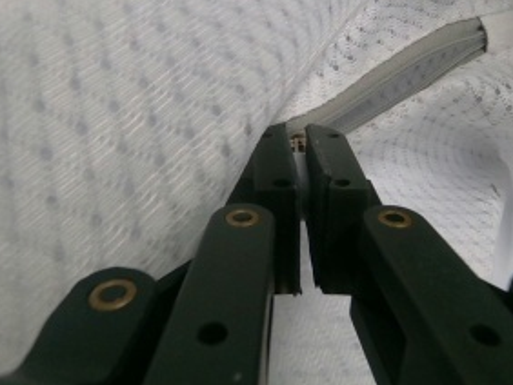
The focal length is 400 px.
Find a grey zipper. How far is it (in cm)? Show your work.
Location: (441, 51)
Endpoints: (378, 68), (399, 102)
Apparent size = sqrt((399 - 378)^2 + (102 - 68)^2) = 40 px
Physical size ≈ 1.2 cm
Depth = focal length * physical size / apparent size = 400 * 1.2 / 40 = 12.0 cm
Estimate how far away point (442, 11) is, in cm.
13.1
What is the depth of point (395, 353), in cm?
6.7
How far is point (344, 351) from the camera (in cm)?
11.5
